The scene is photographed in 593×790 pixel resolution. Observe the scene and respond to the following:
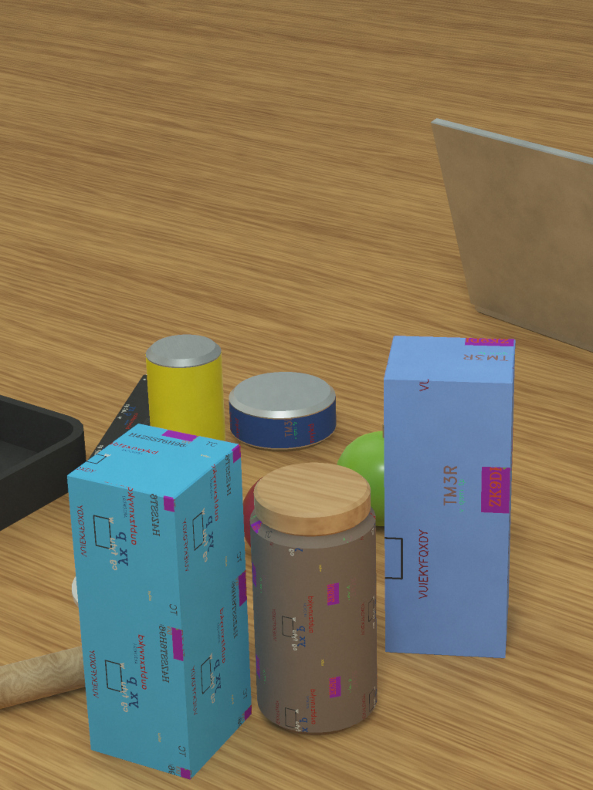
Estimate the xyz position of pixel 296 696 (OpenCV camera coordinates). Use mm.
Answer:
(0, 175, 1039)

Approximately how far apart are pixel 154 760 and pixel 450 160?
0.713 m

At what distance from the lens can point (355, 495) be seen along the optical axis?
1.011 meters

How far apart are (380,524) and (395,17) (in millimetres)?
1696

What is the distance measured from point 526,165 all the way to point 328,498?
57.1cm

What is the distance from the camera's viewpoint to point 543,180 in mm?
1487

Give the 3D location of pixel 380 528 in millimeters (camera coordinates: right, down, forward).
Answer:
(60, 96, 1286)

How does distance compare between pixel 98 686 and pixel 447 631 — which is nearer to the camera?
pixel 98 686

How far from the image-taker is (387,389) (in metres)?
1.060

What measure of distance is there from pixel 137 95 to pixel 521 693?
149.5 centimetres

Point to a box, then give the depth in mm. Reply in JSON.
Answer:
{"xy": [162, 597], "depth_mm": 974}

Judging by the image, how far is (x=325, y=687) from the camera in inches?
40.74

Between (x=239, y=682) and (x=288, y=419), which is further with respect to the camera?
(x=288, y=419)

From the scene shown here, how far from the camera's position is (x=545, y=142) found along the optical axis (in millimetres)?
2166

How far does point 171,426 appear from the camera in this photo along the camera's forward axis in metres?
1.254

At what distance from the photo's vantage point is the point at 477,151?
1.530 metres

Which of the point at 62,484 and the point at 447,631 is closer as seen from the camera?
the point at 447,631

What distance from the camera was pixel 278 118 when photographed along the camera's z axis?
2.295 m
